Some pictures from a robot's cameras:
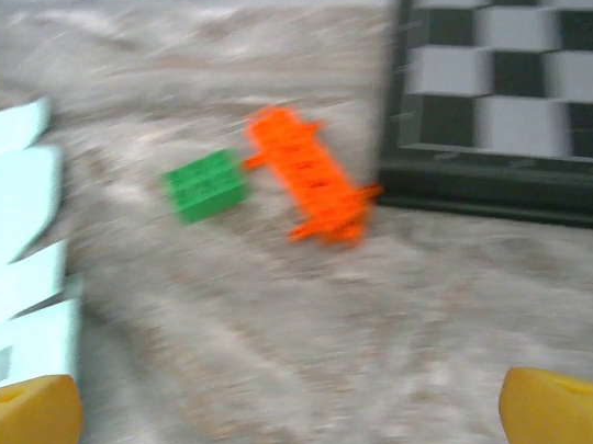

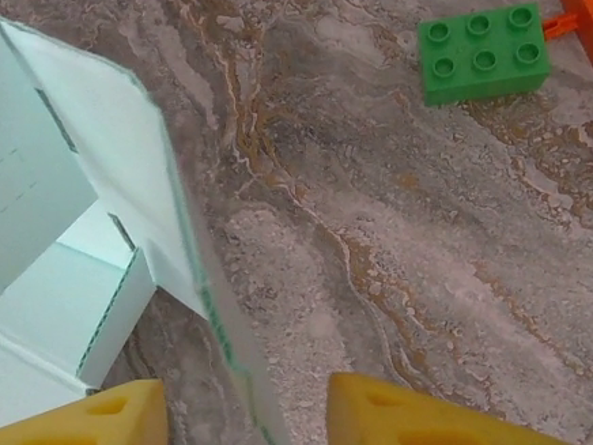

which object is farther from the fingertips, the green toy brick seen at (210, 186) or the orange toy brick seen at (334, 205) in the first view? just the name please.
green toy brick
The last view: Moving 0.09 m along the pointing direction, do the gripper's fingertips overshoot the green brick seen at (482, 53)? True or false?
False.
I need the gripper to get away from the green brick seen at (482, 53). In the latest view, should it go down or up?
down
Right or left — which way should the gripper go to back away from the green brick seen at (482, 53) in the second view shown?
left
